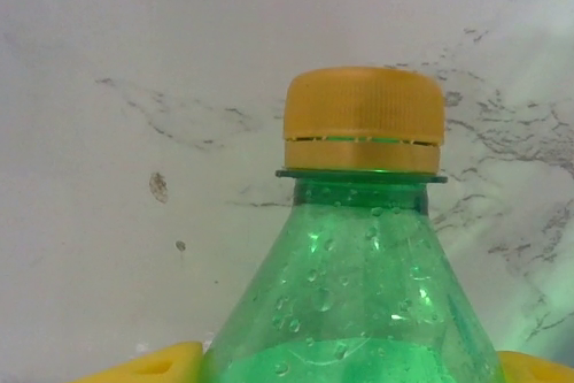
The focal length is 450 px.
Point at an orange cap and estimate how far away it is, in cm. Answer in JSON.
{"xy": [364, 107], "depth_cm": 7.7}
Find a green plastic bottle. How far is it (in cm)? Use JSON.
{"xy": [355, 337], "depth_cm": 7.2}
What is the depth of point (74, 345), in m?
0.120
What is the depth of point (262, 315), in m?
0.078
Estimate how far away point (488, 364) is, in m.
0.080
